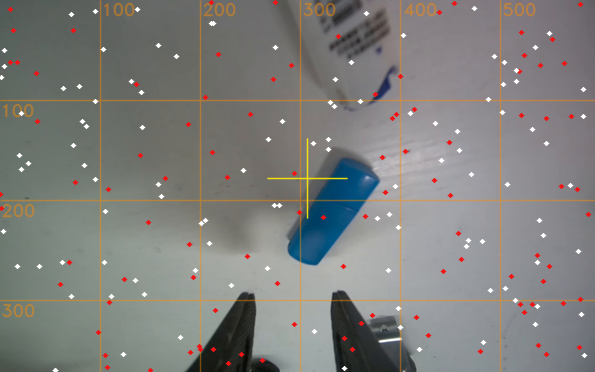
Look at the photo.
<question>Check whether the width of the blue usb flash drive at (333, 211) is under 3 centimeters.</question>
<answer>Yes.</answer>
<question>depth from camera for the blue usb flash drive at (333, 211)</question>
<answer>The camera is 8.6 centimeters from the blue usb flash drive at (333, 211).</answer>
